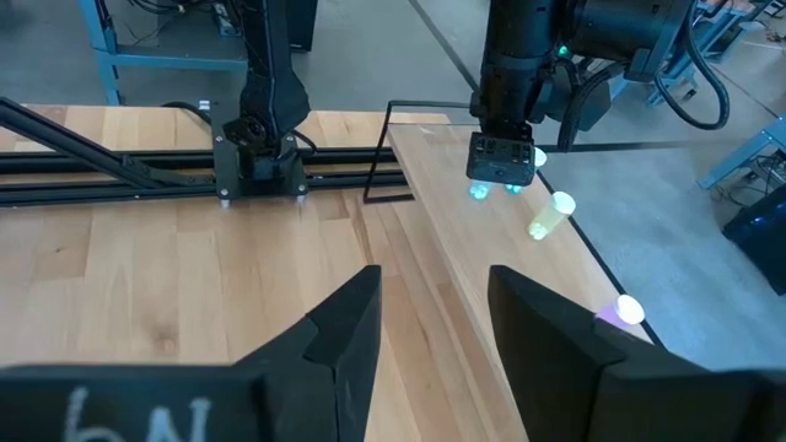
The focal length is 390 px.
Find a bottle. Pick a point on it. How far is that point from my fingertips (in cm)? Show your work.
Where the fingertips would meet: at (429, 284), depth ≈ 10.9 cm
Bottle: at (558, 210), depth ≈ 43.0 cm
Ahead = object depth − fingertip depth = 43.0 − 10.9 = 32.1 cm
Right of the fingertips ≈ 17.3 cm
Down from the fingertips ≈ -2.6 cm
Total distance = √(ahead² + right² + down²) = √(32.1² + 17.3² + (-2.6)²) = 36.6 cm
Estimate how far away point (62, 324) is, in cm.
40.8
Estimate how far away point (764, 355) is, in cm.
192.7
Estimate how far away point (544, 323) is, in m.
0.072
